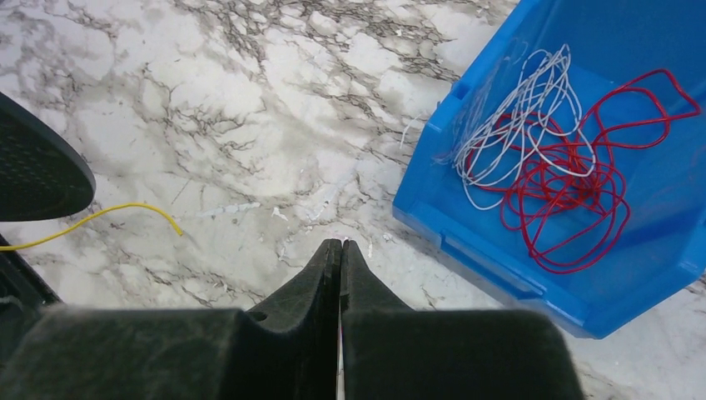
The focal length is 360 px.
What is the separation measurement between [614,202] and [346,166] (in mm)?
211

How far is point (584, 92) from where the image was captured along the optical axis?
324 millimetres

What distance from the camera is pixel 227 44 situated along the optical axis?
0.393 m

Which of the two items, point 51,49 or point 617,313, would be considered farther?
point 51,49

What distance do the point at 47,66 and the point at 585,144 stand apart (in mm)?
565

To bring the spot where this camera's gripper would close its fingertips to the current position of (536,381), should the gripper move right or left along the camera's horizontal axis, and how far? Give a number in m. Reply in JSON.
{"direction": "right", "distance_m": 0.020}

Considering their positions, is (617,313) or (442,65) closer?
(617,313)

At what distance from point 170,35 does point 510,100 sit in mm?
372

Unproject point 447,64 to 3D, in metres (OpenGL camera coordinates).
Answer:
(0.091, 0.136, -0.355)

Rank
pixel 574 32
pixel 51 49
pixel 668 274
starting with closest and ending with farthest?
pixel 668 274, pixel 574 32, pixel 51 49

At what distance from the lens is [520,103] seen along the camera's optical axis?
31.0 centimetres

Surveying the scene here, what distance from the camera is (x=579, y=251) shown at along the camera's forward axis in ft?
0.904

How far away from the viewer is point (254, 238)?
316 millimetres

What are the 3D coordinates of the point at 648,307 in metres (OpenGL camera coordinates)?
(0.153, -0.054, -0.186)

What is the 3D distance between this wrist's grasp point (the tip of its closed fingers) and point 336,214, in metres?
0.167

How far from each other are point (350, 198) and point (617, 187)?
212mm

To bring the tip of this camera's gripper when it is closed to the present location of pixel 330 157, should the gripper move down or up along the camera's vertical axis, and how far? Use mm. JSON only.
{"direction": "up", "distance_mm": 60}

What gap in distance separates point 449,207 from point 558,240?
87 mm

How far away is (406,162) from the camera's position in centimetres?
32.5

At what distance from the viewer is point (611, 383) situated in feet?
0.828

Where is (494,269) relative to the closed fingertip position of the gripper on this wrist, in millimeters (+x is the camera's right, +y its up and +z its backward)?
(99, -26, -92)

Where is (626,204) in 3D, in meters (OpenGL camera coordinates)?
(0.195, -0.002, -0.256)

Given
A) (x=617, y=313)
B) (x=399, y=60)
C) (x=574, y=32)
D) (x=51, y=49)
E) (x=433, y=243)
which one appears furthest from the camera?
(x=51, y=49)

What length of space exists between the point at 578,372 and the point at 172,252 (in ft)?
1.109

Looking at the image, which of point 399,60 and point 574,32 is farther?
point 399,60

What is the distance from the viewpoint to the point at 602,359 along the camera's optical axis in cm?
25.8

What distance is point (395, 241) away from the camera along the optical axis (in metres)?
0.302
